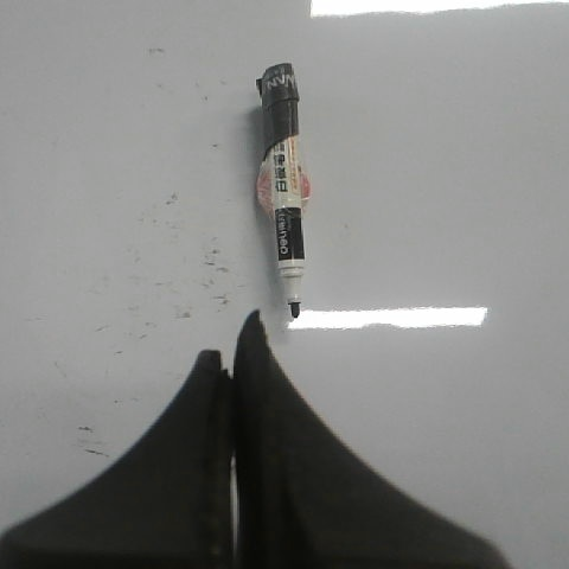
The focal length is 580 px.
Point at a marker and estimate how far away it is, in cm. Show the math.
Pixel: (282, 174)
Edge pixels: (270, 68), (297, 315)
Size in the image = √((297 − 270)² + (315 − 68)²) = 248 px
Real size ≈ 13.5 cm
Distance from the camera = focal length × real size ÷ size in the image = 580 × 13.5 ÷ 248 = 31.6 cm
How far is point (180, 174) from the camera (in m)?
0.34
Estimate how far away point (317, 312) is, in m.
0.33
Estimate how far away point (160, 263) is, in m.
0.33
